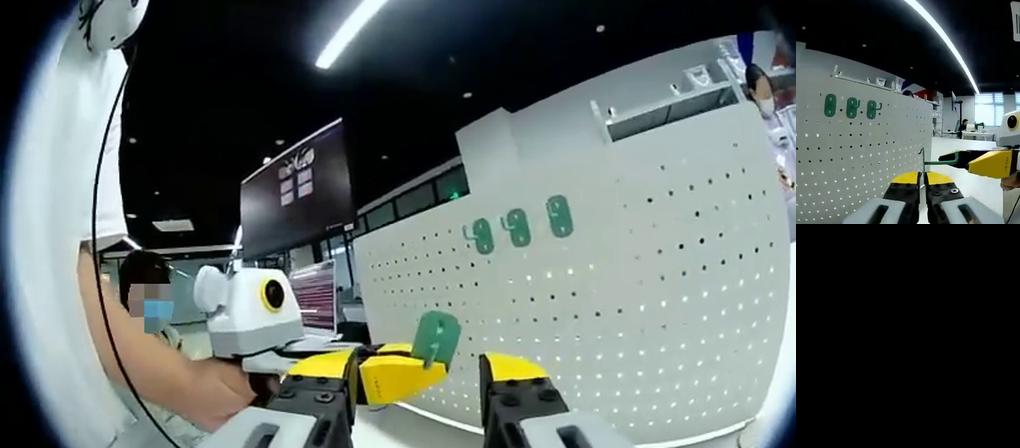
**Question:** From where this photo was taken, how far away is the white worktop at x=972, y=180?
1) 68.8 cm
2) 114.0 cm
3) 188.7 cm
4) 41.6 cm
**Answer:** 4

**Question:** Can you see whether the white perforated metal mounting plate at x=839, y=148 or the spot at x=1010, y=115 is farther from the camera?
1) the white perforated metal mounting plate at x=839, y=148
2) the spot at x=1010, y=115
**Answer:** 1

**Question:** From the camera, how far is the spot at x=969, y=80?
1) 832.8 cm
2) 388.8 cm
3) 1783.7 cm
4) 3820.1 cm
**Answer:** 2

